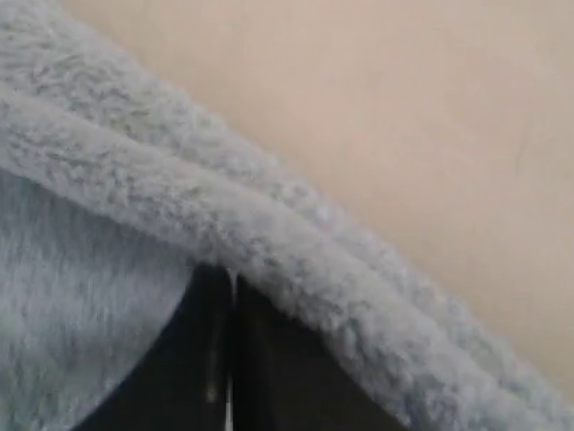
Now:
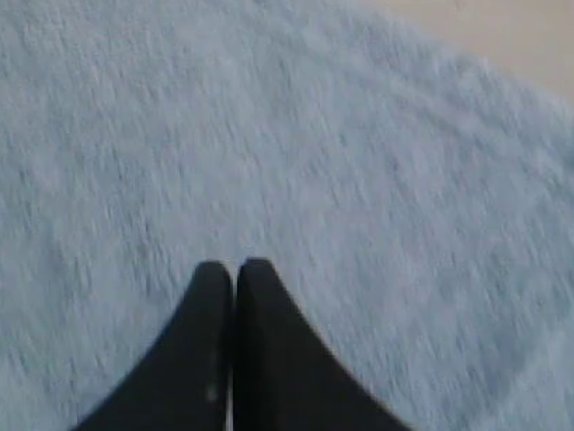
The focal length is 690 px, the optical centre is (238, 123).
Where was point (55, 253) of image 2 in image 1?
out of view
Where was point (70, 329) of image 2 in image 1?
out of view
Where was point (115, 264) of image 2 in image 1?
out of view
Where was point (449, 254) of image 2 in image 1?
out of view
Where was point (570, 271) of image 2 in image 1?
out of view
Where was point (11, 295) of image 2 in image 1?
out of view
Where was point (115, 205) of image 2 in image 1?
out of view
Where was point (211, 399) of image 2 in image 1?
on the gripper
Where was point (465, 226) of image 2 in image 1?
out of view
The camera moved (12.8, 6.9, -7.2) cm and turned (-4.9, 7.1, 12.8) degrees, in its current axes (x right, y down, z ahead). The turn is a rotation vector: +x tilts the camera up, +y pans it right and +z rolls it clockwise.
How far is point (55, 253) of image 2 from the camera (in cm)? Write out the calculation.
In image 1: out of view, so can't triangulate
Depth by eye ≈ 19.2 cm
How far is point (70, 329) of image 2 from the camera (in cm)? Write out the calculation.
In image 1: out of view, so can't triangulate
Depth by eye ≈ 18.8 cm
